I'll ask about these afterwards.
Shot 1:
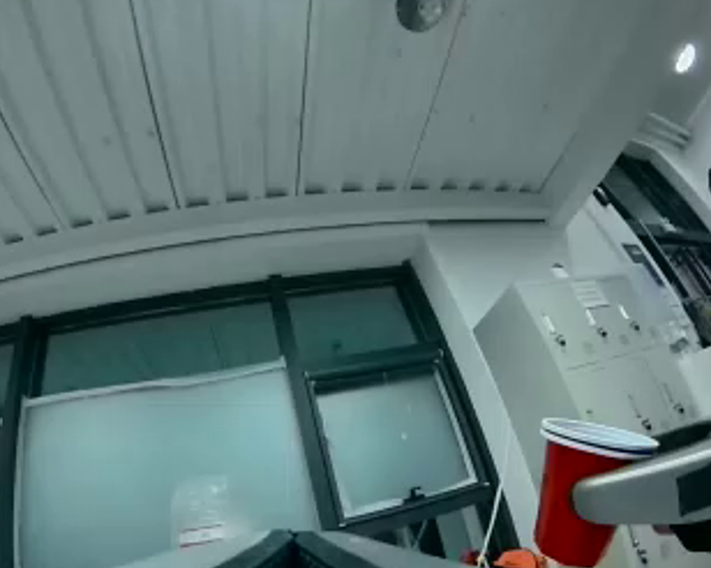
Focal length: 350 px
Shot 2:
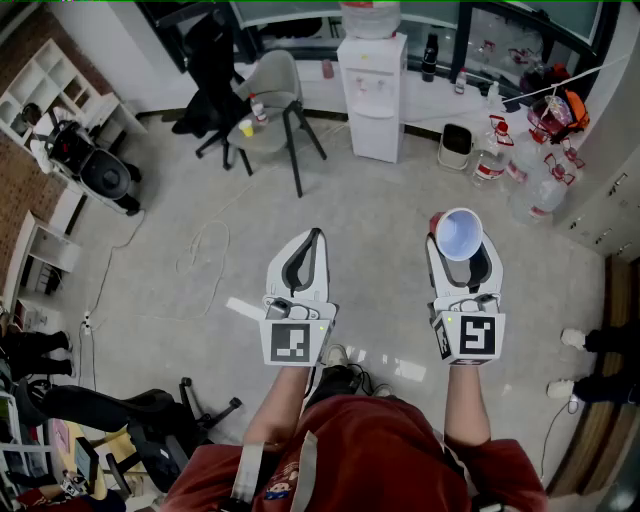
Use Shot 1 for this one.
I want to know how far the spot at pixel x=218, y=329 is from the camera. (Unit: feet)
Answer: Its depth is about 6.7 feet.
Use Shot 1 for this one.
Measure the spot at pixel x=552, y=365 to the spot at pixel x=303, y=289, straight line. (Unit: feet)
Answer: roughly 4.9 feet
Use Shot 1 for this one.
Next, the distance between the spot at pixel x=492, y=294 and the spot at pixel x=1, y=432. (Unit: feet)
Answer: I'd say 9.6 feet.
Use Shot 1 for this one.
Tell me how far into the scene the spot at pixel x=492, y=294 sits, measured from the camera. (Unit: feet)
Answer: Estimated at 6.8 feet.
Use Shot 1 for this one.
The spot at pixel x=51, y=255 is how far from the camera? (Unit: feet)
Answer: About 5.2 feet from the camera.
